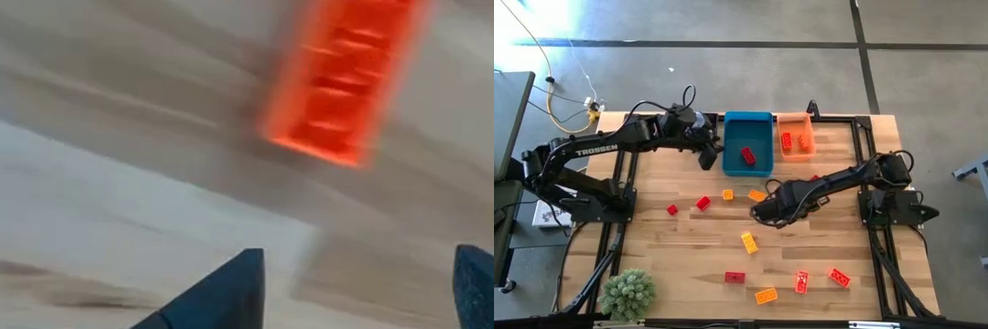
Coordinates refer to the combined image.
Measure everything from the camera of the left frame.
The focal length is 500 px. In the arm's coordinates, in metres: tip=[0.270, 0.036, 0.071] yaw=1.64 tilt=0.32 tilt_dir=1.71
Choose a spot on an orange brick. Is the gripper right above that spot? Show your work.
Orange brick: at (345, 55)
Where the gripper would land: (273, 161)
Gap right in the picture ≈ 0.020 m
Gap up in the picture ≈ 0.040 m
Picture right, in the arm's axes = (cos(yaw), sin(yaw)) = (cos(1.64), sin(1.64)) = (-0.069, 0.998)
Picture up, in the arm's axes = (-sin(yaw), cos(yaw)) = (-0.998, -0.069)
Move = gap right × picture right + gap up × picture up = 0.020 × (-0.069, 0.998) + 0.040 × (-0.998, -0.069) = (-0.041, 0.017) m
Target = tip + move = (0.270, 0.036) + (-0.041, 0.017) = (0.229, 0.053) m
Length of the move = √((-0.041)² + 0.017²) = 0.044 m
Lined up (within 0.02 m)? 0.044 ≥ 0.02, so no
